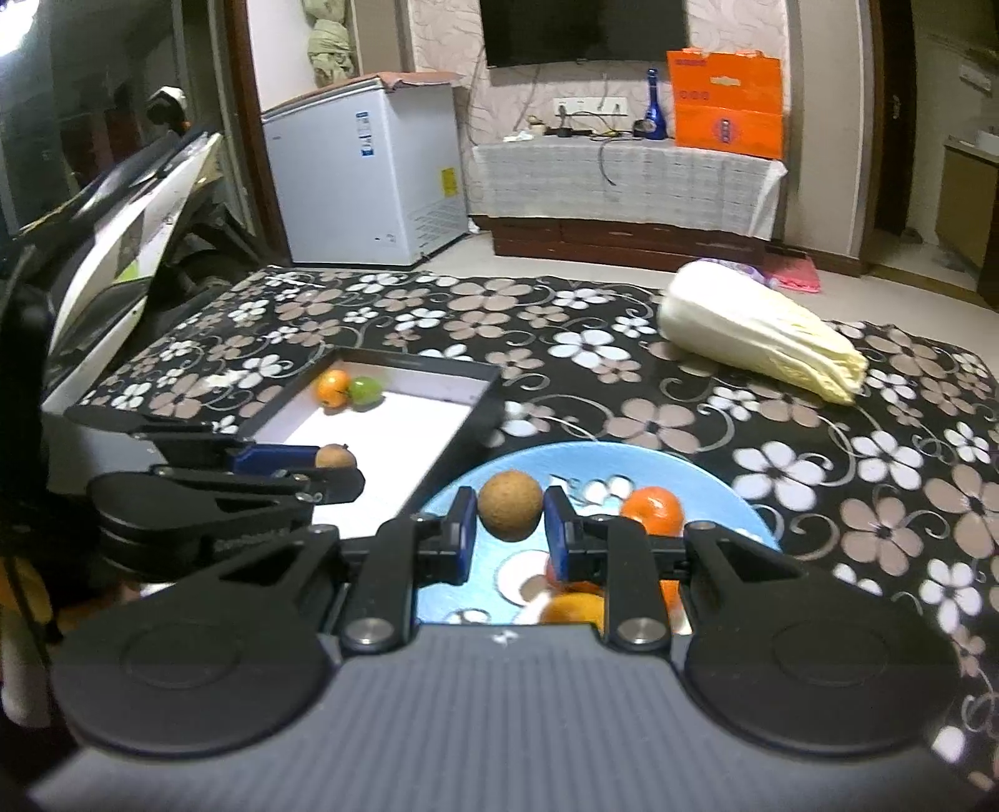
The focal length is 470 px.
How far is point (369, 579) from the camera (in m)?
0.07
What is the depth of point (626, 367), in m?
0.42
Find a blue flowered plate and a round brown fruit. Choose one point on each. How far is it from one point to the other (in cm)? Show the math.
Blue flowered plate: pixel (718, 485), depth ~ 24.6 cm
Round brown fruit: pixel (509, 511), depth ~ 13.5 cm
Difference across the image ~ 12.4 cm
Depth difference = 24.6 - 13.5 = 11.1 cm
Distance = sqrt(difference across the image**2 + depth difference**2) = sqrt(12.4**2 + 11.1**2) = 16.6 cm
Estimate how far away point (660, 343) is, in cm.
45.0
